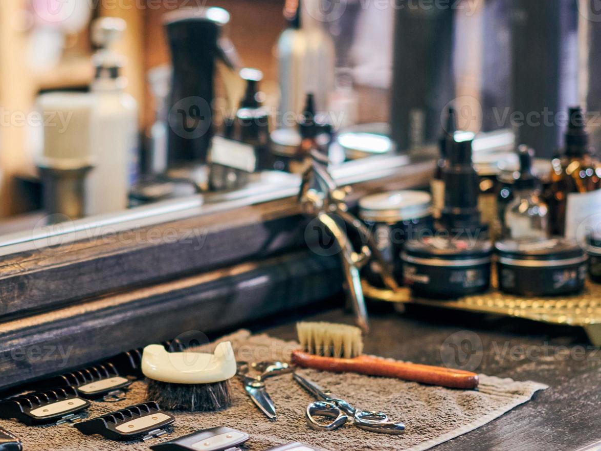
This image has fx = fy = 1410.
The distance between the camera and the beard brush @ x=351, y=358 comes out to 1.30m.
The camera is separated from the barber scissors @ x=342, y=412 by 1.18m.
The beard brush @ x=351, y=358 lies at a distance from the barber scissors @ x=342, y=412 of about 0.12m.
The camera depth at the spot at pixel x=212, y=62 is 1.63m.
